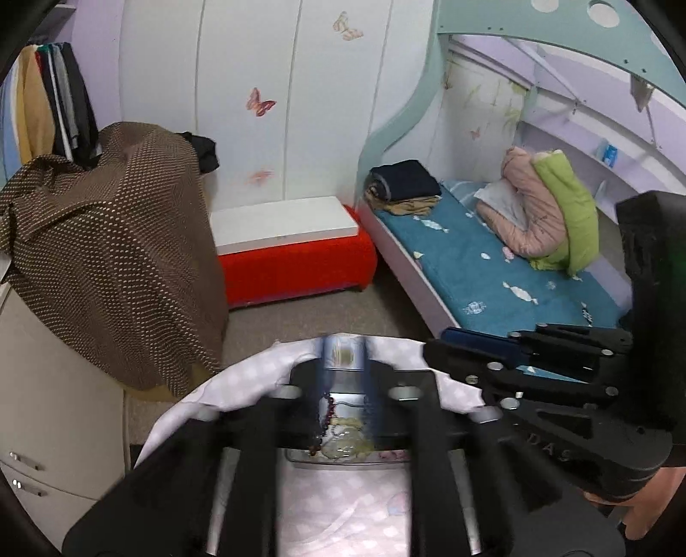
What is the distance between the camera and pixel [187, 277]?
I'd estimate 60.1 cm.

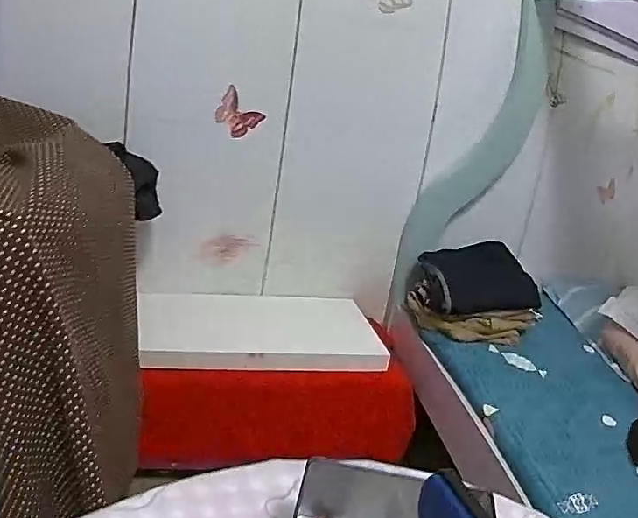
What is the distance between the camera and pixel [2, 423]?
I'd estimate 57.0 cm.

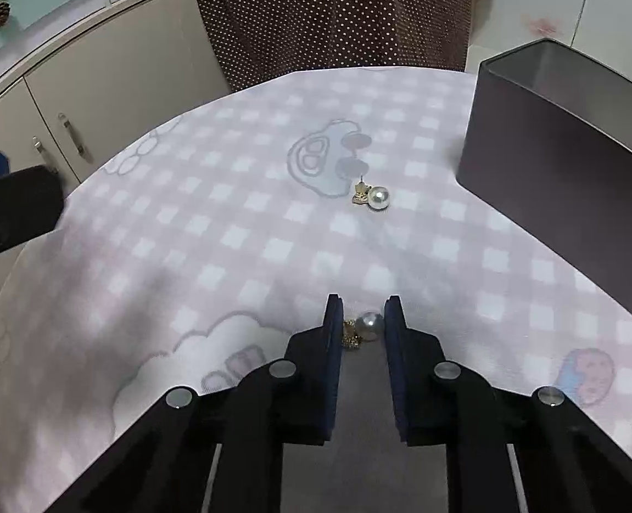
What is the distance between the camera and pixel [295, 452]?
I'd estimate 10.6 cm.

